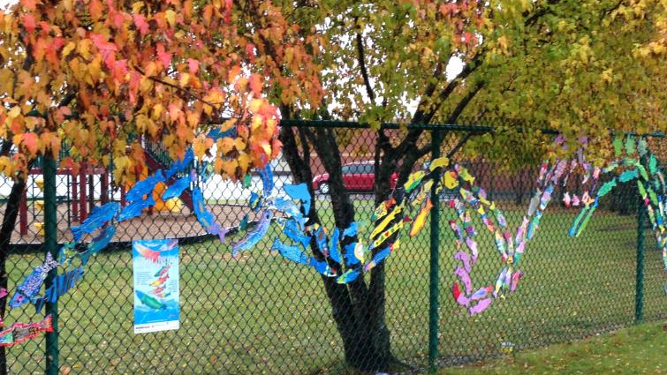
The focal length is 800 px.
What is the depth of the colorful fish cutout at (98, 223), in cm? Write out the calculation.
Opposite edges: (73, 237), (120, 202)
Physical span ≈ 34.1 cm
Apparent span = √((120 − 73)² + (237 − 202)²) = 59 px
Depth = focal length × physical span ÷ apparent span = 800 × 34.1 ÷ 59 = 462.4 cm
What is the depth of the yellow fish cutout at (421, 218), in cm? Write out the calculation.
Opposite edges: (431, 201), (410, 236)
Physical span ≈ 33.6 cm
Apparent span = √((431 − 410)² + (236 − 201)²) = 41 px
Depth = focal length × physical span ÷ apparent span = 800 × 33.6 ÷ 41 = 655.6 cm
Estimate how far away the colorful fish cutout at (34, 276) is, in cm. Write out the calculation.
Opposite edges: (55, 259), (11, 307)
Physical span ≈ 36.6 cm
Apparent span = √((55 − 11)² + (307 − 259)²) = 65 px
Depth = focal length × physical span ÷ apparent span = 800 × 36.6 ÷ 65 = 450.5 cm
